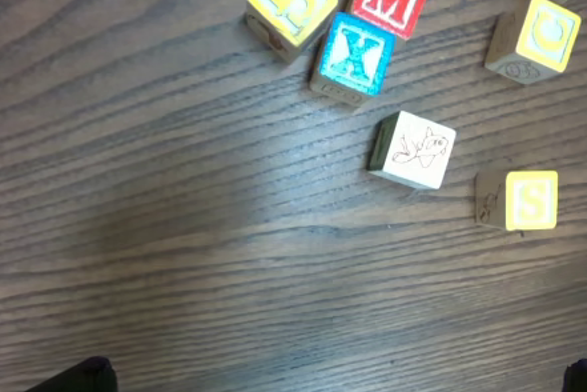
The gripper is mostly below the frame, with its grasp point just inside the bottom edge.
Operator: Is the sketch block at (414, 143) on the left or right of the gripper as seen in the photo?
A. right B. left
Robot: A.
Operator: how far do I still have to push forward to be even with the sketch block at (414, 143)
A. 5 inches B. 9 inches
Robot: A.
